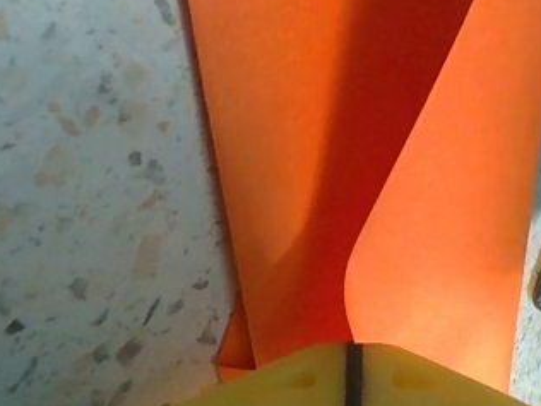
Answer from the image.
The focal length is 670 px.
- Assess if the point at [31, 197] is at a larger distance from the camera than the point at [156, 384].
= No
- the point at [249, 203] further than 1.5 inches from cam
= Yes
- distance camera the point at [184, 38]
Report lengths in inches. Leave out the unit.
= 2.9
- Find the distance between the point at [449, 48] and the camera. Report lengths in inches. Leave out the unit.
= 3.3
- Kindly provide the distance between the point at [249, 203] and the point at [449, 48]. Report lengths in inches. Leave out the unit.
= 1.3
